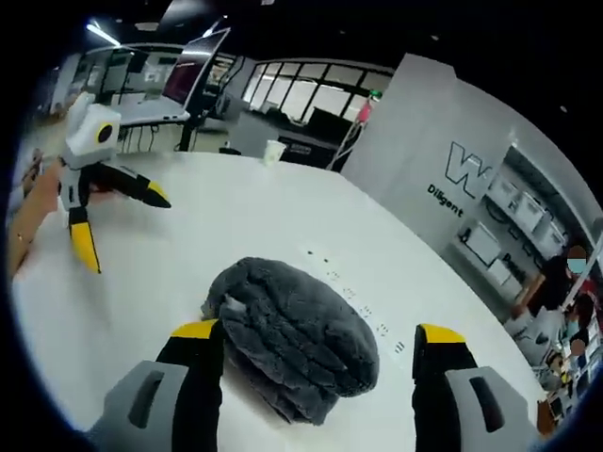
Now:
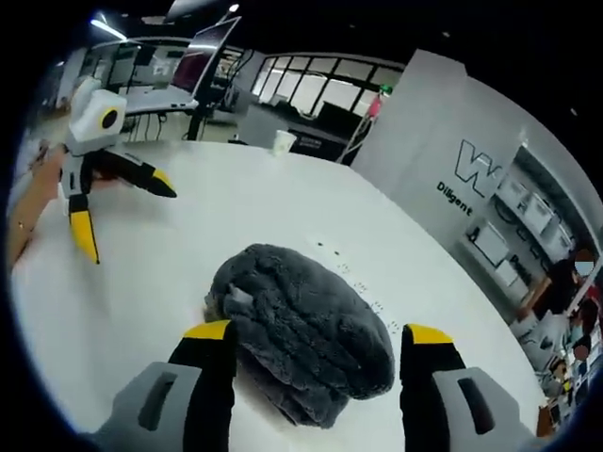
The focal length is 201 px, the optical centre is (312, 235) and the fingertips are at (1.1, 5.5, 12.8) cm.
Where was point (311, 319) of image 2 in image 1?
[299, 325]
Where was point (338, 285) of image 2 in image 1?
[325, 293]
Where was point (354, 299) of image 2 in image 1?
[341, 306]
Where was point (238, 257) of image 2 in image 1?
[232, 269]
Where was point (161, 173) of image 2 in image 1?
[156, 185]
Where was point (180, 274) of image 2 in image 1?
[176, 285]
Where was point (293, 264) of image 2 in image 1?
[282, 275]
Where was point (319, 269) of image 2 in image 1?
[307, 279]
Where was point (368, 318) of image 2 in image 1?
[354, 323]
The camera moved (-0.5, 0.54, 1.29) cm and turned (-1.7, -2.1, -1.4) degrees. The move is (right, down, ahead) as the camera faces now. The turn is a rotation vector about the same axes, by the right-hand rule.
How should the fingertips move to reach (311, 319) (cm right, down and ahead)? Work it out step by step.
Match in image 1: (299, 325)
Lens distortion: small
Without the rotation = (299, 325) rotated by (1.7, 2.1, 1.4) degrees = (304, 318)
Parallax in x = 304 - 311 = -7 px, too small to triangulate
Depth: about 12.3 cm
Right of the camera: about 0.0 cm
Down from the camera: about 5.5 cm
Offset = (right, down, depth) - fingertips = (0.0, 5.5, 12.3) - (1.1, 5.5, 12.8) = (-1.1, 0.0, -0.5) cm
Between the fingers? yes
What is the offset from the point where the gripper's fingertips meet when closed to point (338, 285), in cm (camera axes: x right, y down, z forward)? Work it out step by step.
Match in image 1: (325, 293)
Lens distortion: small
Without the rotation = (325, 293) rotated by (1.7, 2.1, 1.4) degrees = (331, 287)
Parallax in x = 331 - 338 = -7 px, too small to triangulate
Depth: about 15.1 cm
Right of the camera: about 2.1 cm
Down from the camera: about 3.9 cm
Offset = (right, down, depth) - fingertips = (2.1, 3.9, 15.1) - (1.1, 5.5, 12.8) = (1.0, -1.6, 2.3) cm
Between the fingers? no
